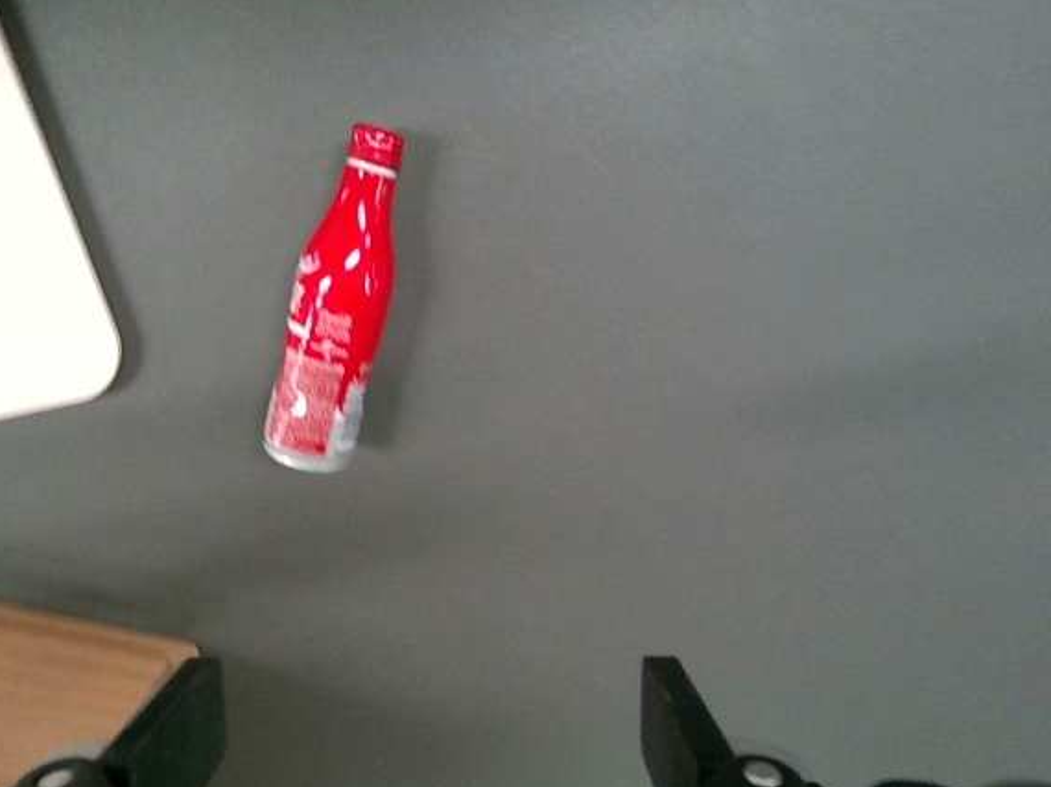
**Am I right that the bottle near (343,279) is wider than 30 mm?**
yes

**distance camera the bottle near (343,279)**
365 mm

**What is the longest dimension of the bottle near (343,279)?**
185 mm

